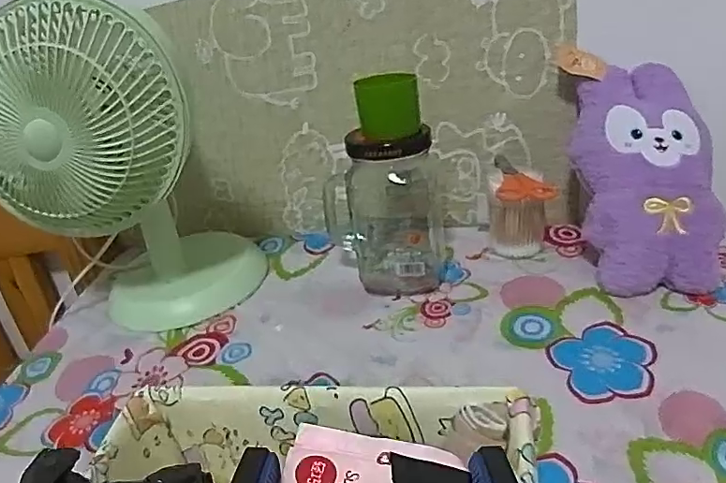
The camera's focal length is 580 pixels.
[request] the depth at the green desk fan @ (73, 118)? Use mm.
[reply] 361 millimeters
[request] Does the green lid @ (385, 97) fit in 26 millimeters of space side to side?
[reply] No
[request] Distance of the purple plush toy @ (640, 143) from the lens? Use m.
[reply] 0.443 meters
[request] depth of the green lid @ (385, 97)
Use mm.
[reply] 427 millimeters
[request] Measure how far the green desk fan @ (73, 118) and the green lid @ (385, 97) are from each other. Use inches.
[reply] 9.4 inches
